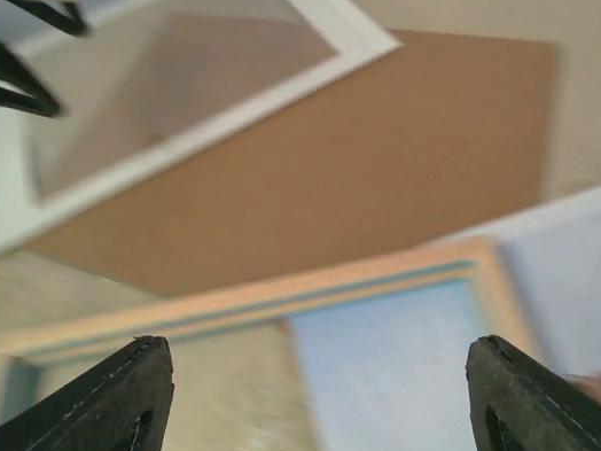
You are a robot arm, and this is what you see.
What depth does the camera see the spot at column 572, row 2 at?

Approximately 387 mm.

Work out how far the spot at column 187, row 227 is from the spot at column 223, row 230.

Approximately 30 mm.

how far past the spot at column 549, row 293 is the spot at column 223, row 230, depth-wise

Approximately 74 mm.

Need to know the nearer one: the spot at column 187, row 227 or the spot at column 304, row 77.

The spot at column 187, row 227.

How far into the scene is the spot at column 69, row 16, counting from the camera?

Approximately 380 mm.

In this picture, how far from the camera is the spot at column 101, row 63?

Approximately 489 mm.

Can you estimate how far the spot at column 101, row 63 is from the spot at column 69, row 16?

Approximately 111 mm.

